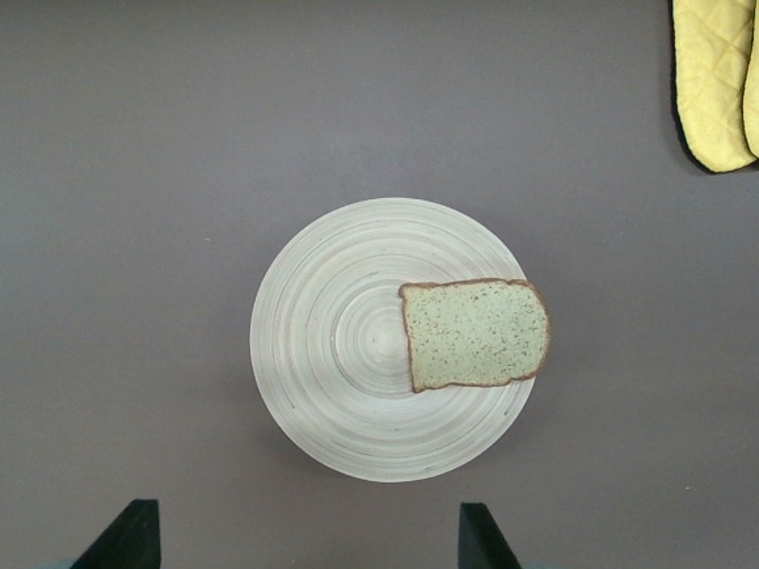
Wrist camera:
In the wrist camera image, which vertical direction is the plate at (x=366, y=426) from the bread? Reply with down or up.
down
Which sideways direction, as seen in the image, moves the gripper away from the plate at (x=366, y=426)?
left
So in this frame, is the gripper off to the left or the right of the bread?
left
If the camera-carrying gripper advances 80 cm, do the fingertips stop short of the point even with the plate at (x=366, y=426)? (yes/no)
no
